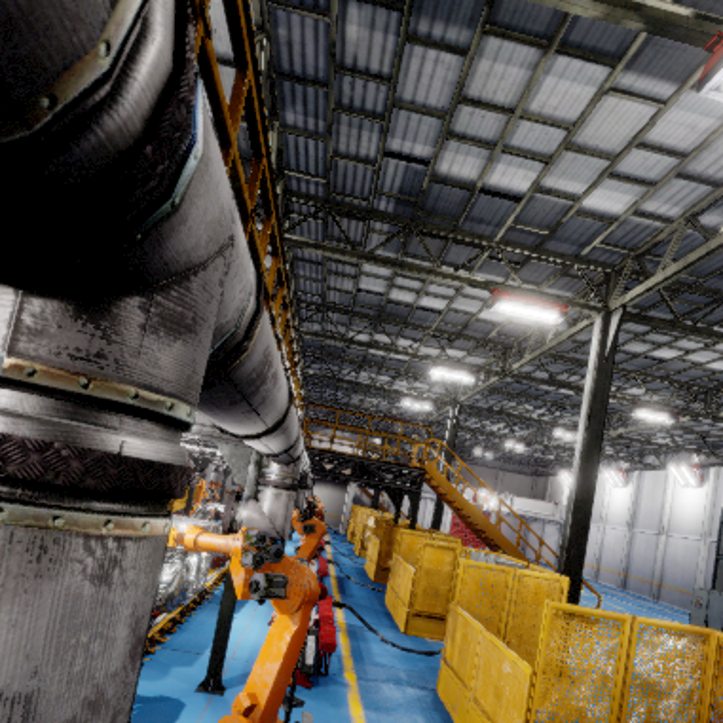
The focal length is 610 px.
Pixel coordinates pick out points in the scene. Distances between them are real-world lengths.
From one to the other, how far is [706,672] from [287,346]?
23.5 ft

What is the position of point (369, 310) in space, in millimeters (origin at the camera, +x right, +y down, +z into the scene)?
(298, -1578, 20891)

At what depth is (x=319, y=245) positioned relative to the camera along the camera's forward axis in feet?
44.7

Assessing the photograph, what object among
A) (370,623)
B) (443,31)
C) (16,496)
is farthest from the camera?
(370,623)

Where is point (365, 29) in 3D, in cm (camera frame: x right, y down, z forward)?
(8, -439, 892)

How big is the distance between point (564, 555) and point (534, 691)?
23.1ft

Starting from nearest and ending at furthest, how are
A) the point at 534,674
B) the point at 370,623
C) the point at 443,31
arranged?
1. the point at 534,674
2. the point at 443,31
3. the point at 370,623

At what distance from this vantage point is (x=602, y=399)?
43.2 ft

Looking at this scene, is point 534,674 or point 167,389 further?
point 534,674

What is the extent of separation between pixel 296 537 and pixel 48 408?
3453cm

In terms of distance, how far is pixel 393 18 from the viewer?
8614 mm

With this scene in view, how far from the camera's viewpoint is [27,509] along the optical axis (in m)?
0.96

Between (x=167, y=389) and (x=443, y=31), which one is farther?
(x=443, y=31)

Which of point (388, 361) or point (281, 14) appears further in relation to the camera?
point (388, 361)

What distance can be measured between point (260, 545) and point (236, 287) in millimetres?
3184

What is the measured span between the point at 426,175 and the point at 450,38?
11.1 ft

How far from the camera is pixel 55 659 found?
3.13 ft

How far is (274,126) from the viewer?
36.5 feet

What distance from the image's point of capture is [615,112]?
30.7 ft

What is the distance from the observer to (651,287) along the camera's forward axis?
39.1 ft

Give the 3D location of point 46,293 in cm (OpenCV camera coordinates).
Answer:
(-50, -10, 103)

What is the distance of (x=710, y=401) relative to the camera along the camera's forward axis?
70.5ft

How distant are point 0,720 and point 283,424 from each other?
3071 mm
